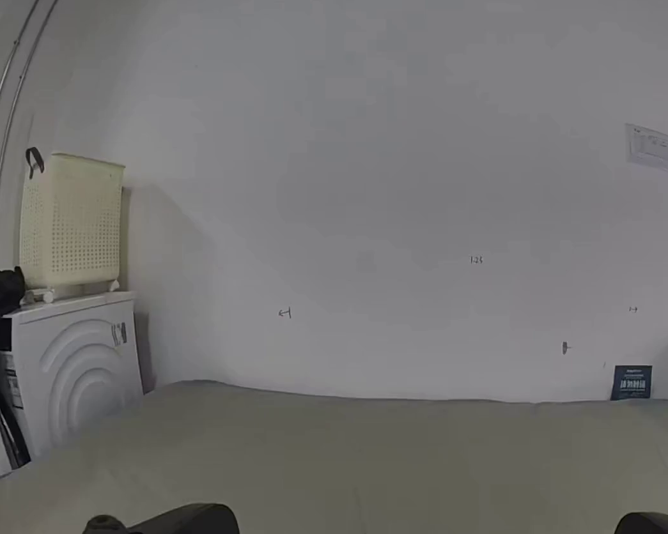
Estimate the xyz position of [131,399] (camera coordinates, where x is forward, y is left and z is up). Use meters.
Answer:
(1.197, 0.789, -0.437)

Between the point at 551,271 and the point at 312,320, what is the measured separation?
833 mm

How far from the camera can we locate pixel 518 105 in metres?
1.097

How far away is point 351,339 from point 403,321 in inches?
7.29

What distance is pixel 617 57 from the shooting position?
1.009 m

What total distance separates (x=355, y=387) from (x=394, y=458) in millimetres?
506

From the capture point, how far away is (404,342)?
45.80 inches

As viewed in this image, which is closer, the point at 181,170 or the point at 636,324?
the point at 636,324

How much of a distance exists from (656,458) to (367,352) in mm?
930

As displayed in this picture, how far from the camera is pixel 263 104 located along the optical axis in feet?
4.259

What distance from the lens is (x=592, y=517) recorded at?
1.278ft

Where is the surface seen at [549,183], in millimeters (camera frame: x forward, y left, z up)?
(1069, -699, 317)

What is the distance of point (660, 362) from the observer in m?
0.934

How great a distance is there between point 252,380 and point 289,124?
36.37 inches

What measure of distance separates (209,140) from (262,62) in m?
0.352

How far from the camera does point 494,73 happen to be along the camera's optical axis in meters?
1.118

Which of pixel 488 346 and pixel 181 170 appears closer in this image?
pixel 488 346

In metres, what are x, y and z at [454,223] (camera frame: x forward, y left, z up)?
(1.139, -0.384, 0.150)

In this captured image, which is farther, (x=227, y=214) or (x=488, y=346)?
(x=227, y=214)

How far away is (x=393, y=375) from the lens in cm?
116.7

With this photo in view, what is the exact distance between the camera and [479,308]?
1.112 m
